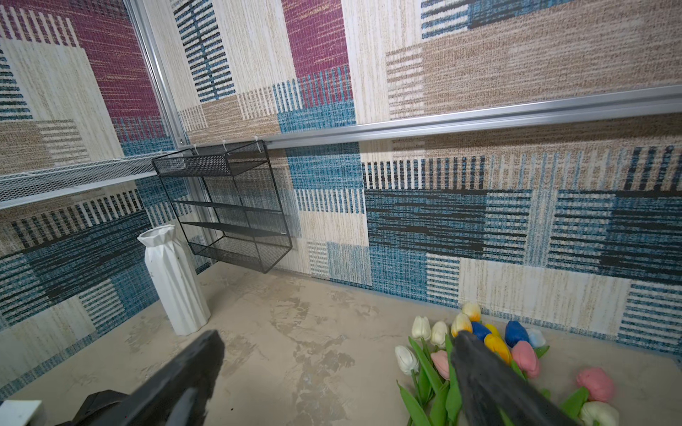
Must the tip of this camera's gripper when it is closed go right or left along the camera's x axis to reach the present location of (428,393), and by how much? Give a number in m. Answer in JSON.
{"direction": "right", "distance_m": 0.141}

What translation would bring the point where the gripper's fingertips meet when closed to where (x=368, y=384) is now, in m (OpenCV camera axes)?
(0.055, 0.228, 0.316)

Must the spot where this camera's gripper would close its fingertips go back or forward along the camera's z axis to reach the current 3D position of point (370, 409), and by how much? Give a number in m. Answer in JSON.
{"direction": "forward", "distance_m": 0.279}

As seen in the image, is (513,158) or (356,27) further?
(356,27)

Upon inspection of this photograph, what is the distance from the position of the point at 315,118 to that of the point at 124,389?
650mm

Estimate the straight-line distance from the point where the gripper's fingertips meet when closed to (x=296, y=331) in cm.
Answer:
49.4

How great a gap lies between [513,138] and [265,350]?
602 mm

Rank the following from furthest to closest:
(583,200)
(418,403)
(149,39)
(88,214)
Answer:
(149,39)
(88,214)
(583,200)
(418,403)

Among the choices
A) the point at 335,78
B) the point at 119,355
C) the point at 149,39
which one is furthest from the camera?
the point at 149,39

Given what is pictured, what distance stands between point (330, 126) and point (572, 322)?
61.1cm

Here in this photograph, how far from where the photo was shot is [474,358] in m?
0.082

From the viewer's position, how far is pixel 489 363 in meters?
0.076

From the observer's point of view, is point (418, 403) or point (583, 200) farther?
point (583, 200)

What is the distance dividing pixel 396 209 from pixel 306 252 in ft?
1.033

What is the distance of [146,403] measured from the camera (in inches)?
2.41

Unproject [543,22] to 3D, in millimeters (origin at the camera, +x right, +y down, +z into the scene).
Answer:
(295, -251, 342)

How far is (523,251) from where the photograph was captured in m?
0.462

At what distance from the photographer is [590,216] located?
1.305ft

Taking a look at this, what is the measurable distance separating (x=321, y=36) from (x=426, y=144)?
29.4 cm

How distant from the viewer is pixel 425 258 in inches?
22.09

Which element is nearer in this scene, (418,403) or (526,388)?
(526,388)

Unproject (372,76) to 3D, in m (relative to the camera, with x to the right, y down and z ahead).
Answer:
(0.068, -0.247, 0.474)

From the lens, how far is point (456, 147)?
1.494ft

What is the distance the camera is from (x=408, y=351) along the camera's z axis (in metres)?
0.413

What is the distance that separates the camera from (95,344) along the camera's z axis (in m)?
0.588

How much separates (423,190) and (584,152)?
249 millimetres

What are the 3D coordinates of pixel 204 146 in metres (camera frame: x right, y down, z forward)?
(-0.398, -0.180, 0.721)
